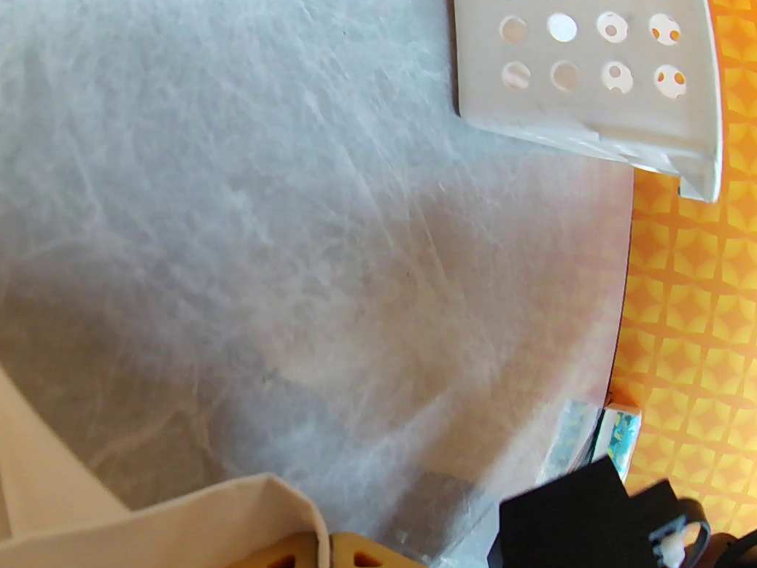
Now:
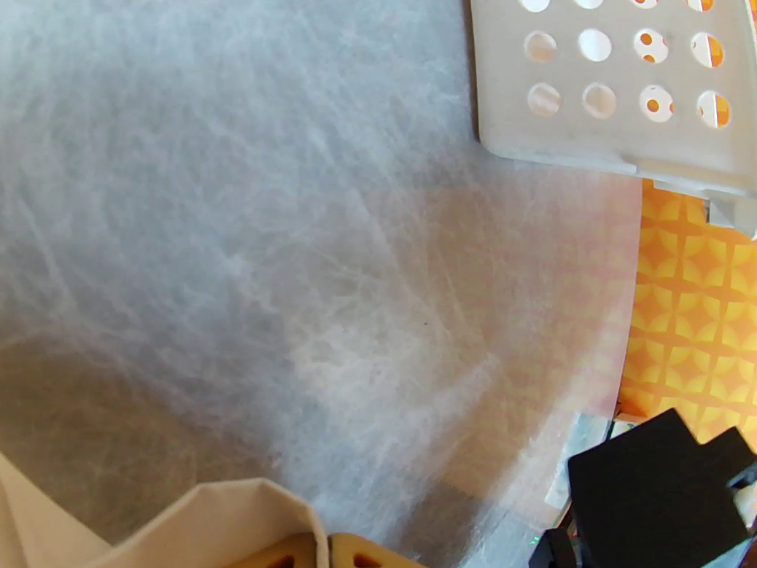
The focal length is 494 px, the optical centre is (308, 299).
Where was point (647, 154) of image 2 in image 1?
[608, 122]
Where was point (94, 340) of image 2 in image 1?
[119, 250]
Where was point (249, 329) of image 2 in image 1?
[248, 256]
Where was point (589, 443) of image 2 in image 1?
[578, 427]
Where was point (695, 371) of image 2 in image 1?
[686, 363]
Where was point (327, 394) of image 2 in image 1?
[316, 325]
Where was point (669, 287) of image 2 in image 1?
[660, 279]
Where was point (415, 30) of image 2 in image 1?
[400, 15]
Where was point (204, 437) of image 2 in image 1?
[206, 350]
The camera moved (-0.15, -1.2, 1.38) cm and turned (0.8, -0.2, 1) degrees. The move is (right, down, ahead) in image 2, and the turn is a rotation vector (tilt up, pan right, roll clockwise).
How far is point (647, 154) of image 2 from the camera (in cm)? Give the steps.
In image 1: (608, 122)
Lens distortion: too large to triangulate
Depth by eye ~ 9.0 cm
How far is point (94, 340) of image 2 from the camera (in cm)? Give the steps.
In image 1: (119, 250)
Lens distortion: too large to triangulate
Depth by eye ~ 6.3 cm
